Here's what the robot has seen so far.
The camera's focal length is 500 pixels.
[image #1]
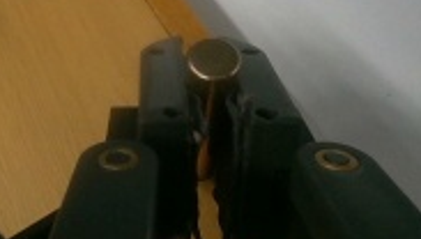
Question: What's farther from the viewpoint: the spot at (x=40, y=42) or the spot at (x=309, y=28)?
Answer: Probably the spot at (x=309, y=28).

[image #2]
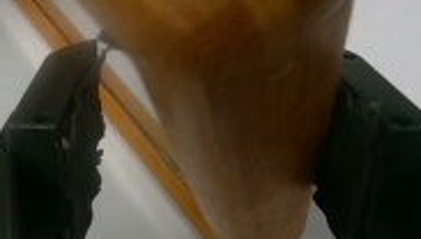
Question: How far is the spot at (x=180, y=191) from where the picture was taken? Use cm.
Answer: Looks like 15.3 cm.

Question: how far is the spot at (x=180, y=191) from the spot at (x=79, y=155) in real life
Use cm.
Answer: It's about 7.8 cm.

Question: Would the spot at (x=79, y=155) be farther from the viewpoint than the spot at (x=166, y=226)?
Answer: no

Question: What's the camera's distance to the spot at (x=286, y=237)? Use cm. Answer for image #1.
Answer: I'd estimate 7.8 cm.

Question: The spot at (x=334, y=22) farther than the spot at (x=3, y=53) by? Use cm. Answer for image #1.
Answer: Something like 2.5 cm.

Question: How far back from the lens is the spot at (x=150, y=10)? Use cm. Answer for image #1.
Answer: That's 11.6 cm.

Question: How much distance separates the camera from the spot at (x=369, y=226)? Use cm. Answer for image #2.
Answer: About 8.1 cm from the camera.

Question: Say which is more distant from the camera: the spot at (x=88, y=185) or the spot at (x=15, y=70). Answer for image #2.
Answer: I think the spot at (x=15, y=70).

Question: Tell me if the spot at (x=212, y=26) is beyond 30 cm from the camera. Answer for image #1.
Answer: no

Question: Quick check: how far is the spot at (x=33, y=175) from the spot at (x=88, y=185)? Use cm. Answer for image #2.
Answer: The distance is about 1.3 cm.

